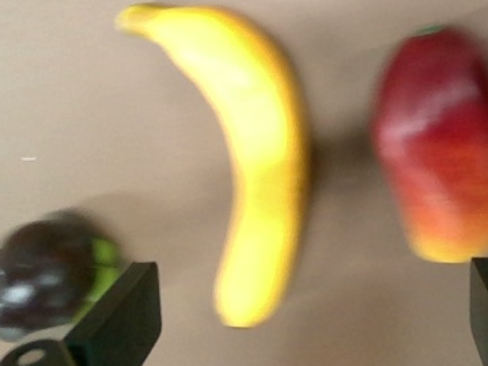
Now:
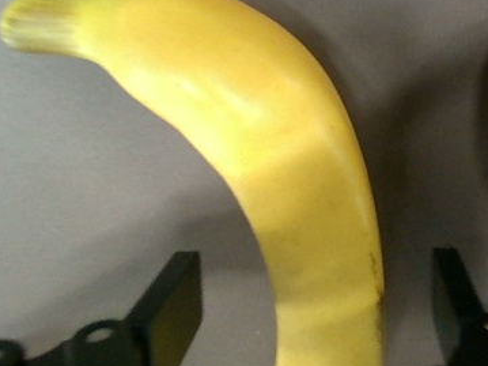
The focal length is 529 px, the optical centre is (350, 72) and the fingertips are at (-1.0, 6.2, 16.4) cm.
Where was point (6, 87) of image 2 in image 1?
[112, 53]
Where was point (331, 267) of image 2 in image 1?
[271, 165]
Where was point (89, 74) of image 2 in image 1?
[155, 50]
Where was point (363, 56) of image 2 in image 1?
[311, 60]
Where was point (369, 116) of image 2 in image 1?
[312, 94]
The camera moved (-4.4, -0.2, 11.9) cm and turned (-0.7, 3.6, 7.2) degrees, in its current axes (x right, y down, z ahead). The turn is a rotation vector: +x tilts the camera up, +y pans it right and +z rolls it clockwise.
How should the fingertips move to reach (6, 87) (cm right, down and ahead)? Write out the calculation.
Match in image 1: (112, 53)
Lens distortion: small
With the camera's turn undone = (112, 53) rotated by (0.7, -3.6, -7.2) degrees = (70, 79)
Disparity in x = 70 - 6 = 64 px
Pixels from centre = 70 - 350 = -280 px
Depth = (focal length * move right - pixels from centre * move ahead) / disparity = (529 * (-4.4) - (-280) * 11.9) / 64 = (-2327.6 - (-3332)) / 64 = 1004.4 / 64 = 15.7 cm
Right of the camera ~ -10.4 cm
Down from the camera ~ 0.5 cm
From the fingertips = (right, down, depth) - fingertips = (-10.4, 0.5, 15.7) - (-1.0, 6.2, 16.4) = (-9.4, -5.7, -0.7) cm
Between the fingers? no
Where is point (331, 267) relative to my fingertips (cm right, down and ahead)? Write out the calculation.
Match in image 1: (271, 165)
Lens distortion: small
With the camera's turn undone = (271, 165) rotated by (0.7, -3.6, -7.2) degrees = (249, 171)
Disparity in y = 171 - 267 = -96 px
Pixels from centre = 171 - 72 = 99 px
Depth = (focal length * move down - pixels from centre * move ahead) / disparity = (529 * (-0.2) - 99 * 11.9) / (-96) = (-105.8 - 1178.1) / (-96) = -1283.9 / (-96) = 13.4 cm
Right of the camera = (x - centre x) * depth / focal length = (331 - 350) * 13.4 / 529 = -0.5 cm
Down from the camera = (y - centre y) * depth / focal length = (267 - 72) * 13.4 / 529 = 4.9 cm
From the fingertips = (right, down, depth) - fingertips = (-0.5, 4.9, 13.4) - (-1.0, 6.2, 16.4) = (0.5, -1.3, -3.0) cm
Between the fingers? maybe
